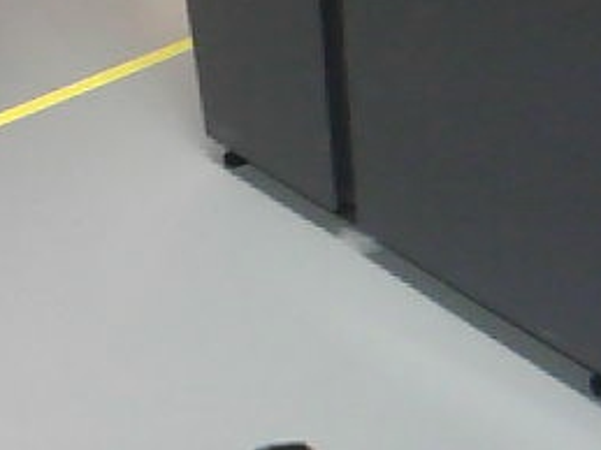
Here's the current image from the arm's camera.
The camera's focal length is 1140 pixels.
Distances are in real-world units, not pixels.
Let me check the distance from point (210, 131) to point (465, 175). -> 0.63 m
Tell me how far into the scene point (446, 96) sits, measured from the camera. -> 1.39 m
Along the viewing direction, how far away is point (142, 414)? -> 1.43 m
Which is nearer in depth, point (339, 328) or point (135, 35)? -> Point (339, 328)
If you measured from the camera, would point (29, 70) or point (465, 175) be closer? -> Point (465, 175)
Estimate depth: point (210, 131). -> 1.94 m
